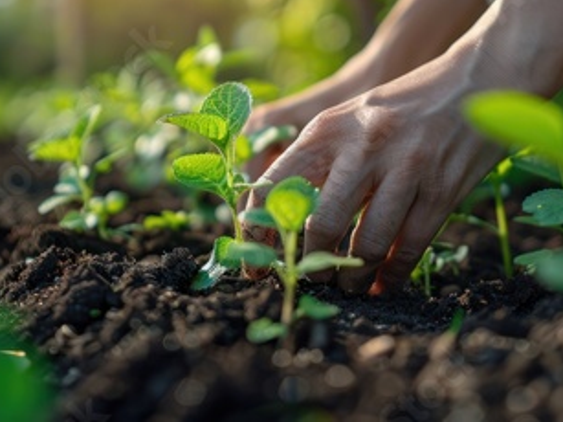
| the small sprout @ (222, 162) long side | 122 mm |
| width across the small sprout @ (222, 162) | 70 mm |
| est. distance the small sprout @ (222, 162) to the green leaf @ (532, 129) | 309 mm |
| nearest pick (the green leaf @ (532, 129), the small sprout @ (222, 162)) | the green leaf |
